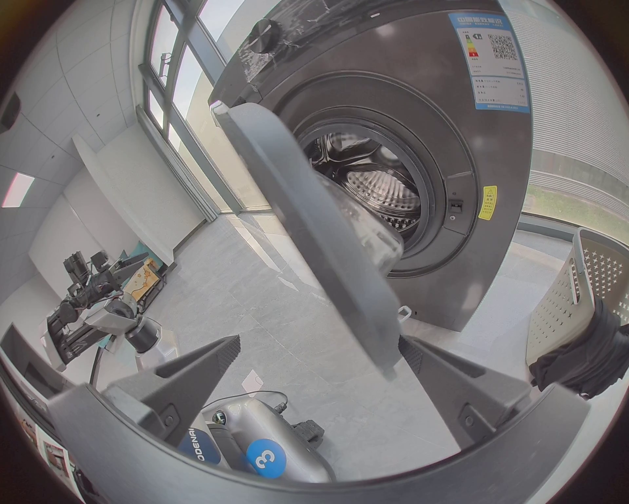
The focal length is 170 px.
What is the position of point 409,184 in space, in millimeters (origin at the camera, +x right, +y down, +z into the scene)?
(311, -221, 494)

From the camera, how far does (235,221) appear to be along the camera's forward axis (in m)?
2.328

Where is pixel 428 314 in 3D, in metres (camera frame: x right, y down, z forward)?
(0.349, 0.192, 0.448)

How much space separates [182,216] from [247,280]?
259.4 centimetres

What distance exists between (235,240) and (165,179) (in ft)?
7.001

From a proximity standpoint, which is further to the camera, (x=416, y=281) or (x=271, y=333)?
(x=271, y=333)

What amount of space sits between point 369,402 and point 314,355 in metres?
0.263

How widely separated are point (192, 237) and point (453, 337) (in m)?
3.959

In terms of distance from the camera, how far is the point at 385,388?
0.413 metres

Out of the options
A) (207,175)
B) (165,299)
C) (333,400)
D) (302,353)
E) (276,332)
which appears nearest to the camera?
(333,400)

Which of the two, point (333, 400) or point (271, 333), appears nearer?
point (333, 400)

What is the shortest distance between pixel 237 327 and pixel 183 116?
2545mm

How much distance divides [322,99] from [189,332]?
1463 mm

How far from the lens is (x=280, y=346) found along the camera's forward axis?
67.9 centimetres

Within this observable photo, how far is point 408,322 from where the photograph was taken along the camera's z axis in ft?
1.743

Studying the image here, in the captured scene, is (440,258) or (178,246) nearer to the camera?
(440,258)

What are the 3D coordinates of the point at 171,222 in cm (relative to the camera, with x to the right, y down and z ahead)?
(-256.8, -52.6, 249.3)

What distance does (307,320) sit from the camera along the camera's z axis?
2.374 feet

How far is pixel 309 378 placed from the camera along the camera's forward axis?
21.00 inches

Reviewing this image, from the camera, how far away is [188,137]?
1628 mm

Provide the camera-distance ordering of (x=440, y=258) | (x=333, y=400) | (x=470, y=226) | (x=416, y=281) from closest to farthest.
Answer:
(x=470, y=226) < (x=440, y=258) < (x=416, y=281) < (x=333, y=400)

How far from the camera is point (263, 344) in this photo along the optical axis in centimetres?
71.8

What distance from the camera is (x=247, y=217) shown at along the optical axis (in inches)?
85.64
